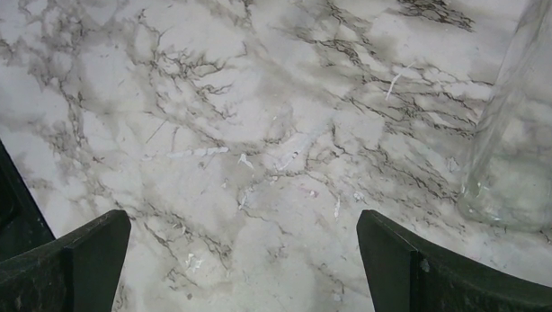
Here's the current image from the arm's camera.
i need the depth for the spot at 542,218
0.226m
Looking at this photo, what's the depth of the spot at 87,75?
0.426m
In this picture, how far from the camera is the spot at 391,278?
0.113m
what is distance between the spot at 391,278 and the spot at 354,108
0.221m
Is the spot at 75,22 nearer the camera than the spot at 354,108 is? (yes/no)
no
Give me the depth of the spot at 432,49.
0.322m
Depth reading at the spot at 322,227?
0.287m
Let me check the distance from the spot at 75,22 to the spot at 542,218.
0.510m
